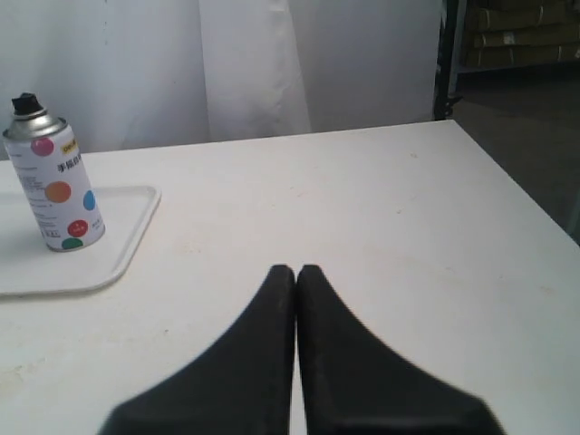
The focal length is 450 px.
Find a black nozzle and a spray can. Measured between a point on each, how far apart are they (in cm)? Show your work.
Black nozzle: at (27, 104), depth ≈ 41.6 cm
Spray can: at (41, 145), depth ≈ 41.5 cm
Gap in the image plane ≈ 4.0 cm
Depth gap = 41.6 - 41.5 = 0.1 cm
Straight-line distance = sqrt(gap in the image plane^2 + depth gap^2) = sqrt(4.0^2 + 0.1^2) = 4.0 cm
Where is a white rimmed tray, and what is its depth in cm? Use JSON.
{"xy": [33, 269], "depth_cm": 45.1}
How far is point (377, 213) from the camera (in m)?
0.50
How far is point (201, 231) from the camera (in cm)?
49.0
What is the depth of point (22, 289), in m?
0.42
